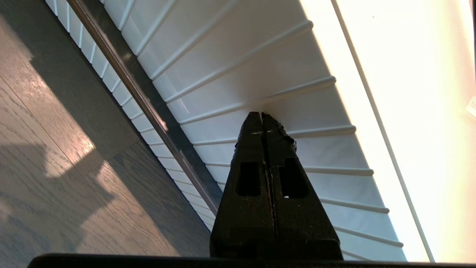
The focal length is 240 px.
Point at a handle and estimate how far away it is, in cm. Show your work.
Pixel: (149, 101)
Opposite edges: (140, 107), (159, 94)
Apparent size = sqrt((159 - 140)^2 + (107 - 94)^2) = 23 px
Physical size: about 1.9 cm
Depth = focal length * physical size / apparent size = 240 * 1.9 / 23 = 19.8 cm
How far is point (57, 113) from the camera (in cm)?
37.7
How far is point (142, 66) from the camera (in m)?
0.191
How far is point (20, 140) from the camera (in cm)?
35.0
